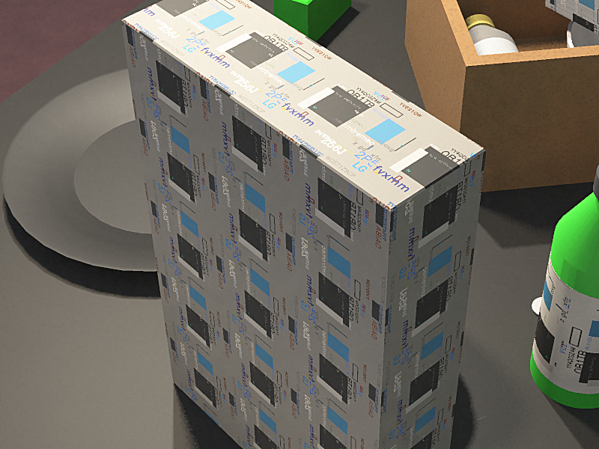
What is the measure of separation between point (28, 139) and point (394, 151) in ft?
1.633

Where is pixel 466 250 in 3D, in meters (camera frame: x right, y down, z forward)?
(0.076, 0.012, 0.533)

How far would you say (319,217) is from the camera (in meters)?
0.516

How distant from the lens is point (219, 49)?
55.1cm

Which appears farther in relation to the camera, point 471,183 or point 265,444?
point 265,444

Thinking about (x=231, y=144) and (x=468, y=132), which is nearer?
(x=231, y=144)

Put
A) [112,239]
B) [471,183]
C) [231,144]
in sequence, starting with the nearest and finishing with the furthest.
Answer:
[471,183], [231,144], [112,239]

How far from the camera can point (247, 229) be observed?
575 mm

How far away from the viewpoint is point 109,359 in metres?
0.780

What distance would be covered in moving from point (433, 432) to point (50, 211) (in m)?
0.377

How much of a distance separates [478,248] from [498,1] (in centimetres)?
26.2

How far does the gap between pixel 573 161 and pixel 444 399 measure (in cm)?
33.8

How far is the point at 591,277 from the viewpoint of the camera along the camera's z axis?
66.7 centimetres

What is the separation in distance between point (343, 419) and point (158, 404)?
194 mm

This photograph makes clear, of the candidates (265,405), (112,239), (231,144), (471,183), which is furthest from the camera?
(112,239)

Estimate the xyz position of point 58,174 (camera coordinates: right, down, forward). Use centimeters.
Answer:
(-18.6, -3.8, 90.5)

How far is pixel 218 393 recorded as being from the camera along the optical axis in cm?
71.3

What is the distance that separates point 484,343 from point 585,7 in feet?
0.963

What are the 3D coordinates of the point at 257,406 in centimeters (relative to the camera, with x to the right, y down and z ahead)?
(-2.4, 10.5, 67.5)

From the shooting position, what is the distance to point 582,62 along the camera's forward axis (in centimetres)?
81.9

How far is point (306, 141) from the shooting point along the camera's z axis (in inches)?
19.73

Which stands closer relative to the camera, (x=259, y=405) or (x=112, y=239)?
(x=259, y=405)

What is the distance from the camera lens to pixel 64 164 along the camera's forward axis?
915 mm
